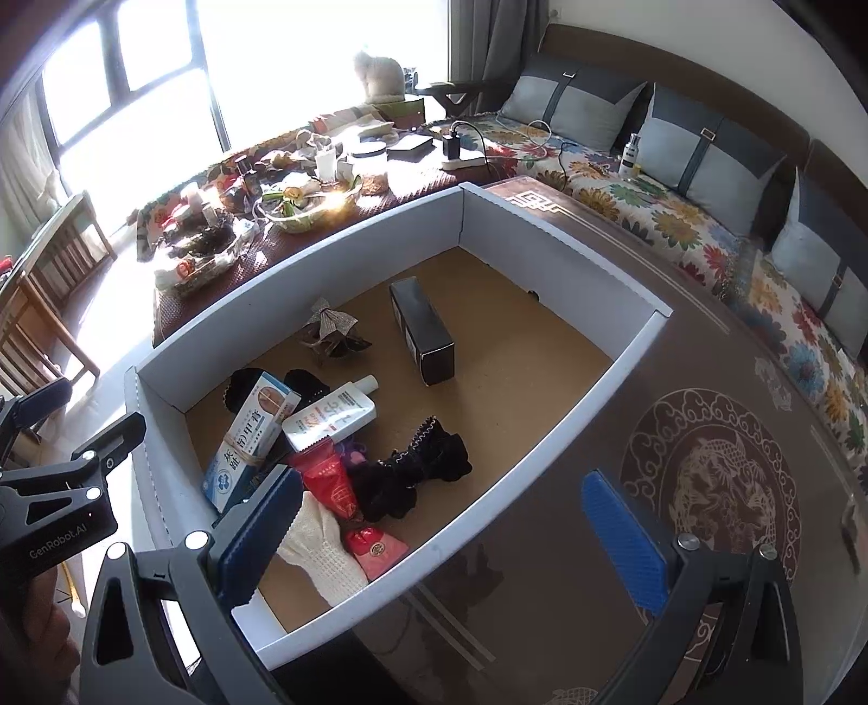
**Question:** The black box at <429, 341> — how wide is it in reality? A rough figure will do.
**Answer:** Approx. 0.04 metres

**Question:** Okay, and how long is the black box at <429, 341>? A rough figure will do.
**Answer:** Approx. 0.11 metres

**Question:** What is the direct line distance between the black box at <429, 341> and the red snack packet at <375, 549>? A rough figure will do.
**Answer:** Approx. 0.18 metres

